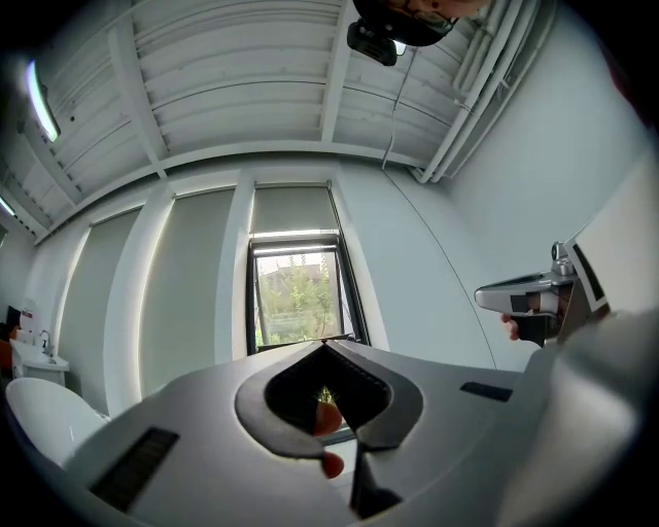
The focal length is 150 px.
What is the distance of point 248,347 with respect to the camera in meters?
0.811

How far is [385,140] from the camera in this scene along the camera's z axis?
137.9 centimetres

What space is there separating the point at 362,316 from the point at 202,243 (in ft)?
4.275

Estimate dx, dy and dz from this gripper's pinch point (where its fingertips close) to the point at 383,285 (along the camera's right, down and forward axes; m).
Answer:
(0.312, 0.073, 0.750)

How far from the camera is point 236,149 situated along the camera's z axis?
109.1cm

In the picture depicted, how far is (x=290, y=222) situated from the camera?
48.18 inches

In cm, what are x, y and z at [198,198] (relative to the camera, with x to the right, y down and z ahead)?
(-126.2, -64.1, 119.4)

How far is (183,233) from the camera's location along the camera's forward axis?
40.06 inches

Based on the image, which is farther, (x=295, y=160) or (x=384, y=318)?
(x=295, y=160)

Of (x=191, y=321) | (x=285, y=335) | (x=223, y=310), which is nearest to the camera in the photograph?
(x=223, y=310)

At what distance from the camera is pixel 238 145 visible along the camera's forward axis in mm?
1065

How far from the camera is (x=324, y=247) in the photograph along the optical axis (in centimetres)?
125.5

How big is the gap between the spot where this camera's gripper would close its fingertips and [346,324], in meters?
1.264

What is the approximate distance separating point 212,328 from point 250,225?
795 millimetres

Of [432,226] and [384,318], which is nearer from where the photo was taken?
[384,318]

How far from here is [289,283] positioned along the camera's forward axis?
4.118ft

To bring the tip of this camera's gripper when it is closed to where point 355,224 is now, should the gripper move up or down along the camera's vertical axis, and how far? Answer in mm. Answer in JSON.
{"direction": "up", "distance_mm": 321}

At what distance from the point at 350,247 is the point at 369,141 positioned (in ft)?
4.037

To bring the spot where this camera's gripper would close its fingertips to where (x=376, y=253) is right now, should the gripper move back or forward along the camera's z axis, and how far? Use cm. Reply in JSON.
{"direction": "forward", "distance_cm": 84.5}

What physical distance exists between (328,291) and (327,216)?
2.142 ft

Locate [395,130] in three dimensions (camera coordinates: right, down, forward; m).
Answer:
(0.727, -1.428, 1.280)

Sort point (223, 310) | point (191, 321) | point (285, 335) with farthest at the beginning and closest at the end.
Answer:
point (285, 335) → point (191, 321) → point (223, 310)

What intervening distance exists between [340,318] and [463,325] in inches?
37.35

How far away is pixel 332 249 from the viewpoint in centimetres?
129.2

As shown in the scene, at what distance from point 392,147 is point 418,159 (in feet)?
1.130

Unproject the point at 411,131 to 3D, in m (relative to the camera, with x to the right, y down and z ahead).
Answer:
(0.925, -1.470, 1.289)

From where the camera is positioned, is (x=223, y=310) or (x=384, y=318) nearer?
(x=223, y=310)
